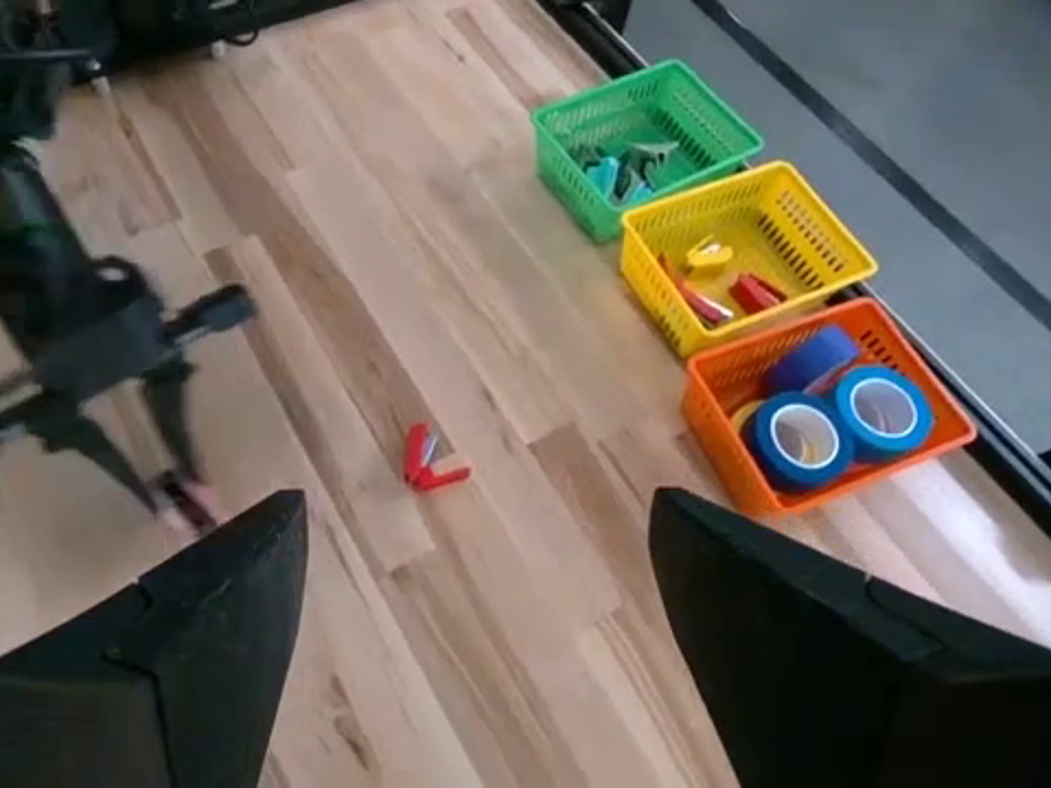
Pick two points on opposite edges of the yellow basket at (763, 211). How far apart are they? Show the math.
Physical span: about 15.9 cm
Edge pixels: (638, 292), (832, 213)
Span in pixels = sqrt((832 - 638)^2 + (292 - 213)^2) = 209 px
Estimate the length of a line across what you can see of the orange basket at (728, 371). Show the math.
Physical span: about 15.5 cm
Edge pixels: (706, 451), (922, 361)
Span in pixels = sqrt((922 - 706)^2 + (451 - 361)^2) = 234 px
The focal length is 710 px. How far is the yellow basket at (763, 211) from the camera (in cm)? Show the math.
Depth = focal length * physical span / span in pixels = 710 * 15.9 / 209 = 54.0 cm
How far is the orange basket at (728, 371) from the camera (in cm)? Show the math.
Depth = focal length * physical span / span in pixels = 710 * 15.5 / 234 = 47.0 cm
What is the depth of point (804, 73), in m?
1.973
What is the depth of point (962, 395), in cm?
50.0
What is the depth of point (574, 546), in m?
0.453
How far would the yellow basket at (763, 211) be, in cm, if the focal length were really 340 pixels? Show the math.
Depth = focal length * physical span / span in pixels = 340 * 15.9 / 209 = 25.9 cm
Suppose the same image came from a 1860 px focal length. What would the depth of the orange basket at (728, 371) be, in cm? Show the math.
Depth = focal length * physical span / span in pixels = 1860 * 15.5 / 234 = 123.2 cm
